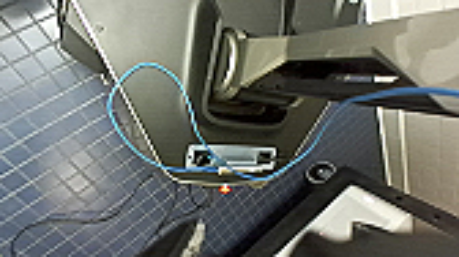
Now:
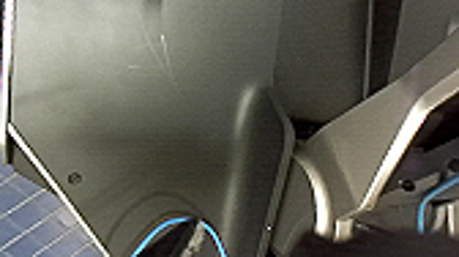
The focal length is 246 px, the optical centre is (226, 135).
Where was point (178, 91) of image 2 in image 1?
out of view
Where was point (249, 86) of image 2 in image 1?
out of view
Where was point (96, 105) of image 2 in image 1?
out of view
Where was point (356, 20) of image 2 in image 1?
out of view
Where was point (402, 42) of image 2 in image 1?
out of view
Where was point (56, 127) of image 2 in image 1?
out of view
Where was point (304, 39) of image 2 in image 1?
out of view
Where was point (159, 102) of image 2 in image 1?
out of view
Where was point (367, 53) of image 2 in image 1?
out of view
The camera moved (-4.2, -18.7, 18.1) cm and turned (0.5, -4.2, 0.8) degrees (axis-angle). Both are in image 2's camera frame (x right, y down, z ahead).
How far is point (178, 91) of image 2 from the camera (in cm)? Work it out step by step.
Match in image 1: out of view, so can't triangulate
Estimated depth ≈ 22.5 cm
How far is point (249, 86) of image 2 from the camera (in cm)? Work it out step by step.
Match in image 1: out of view, so can't triangulate
Estimated depth ≈ 25.0 cm
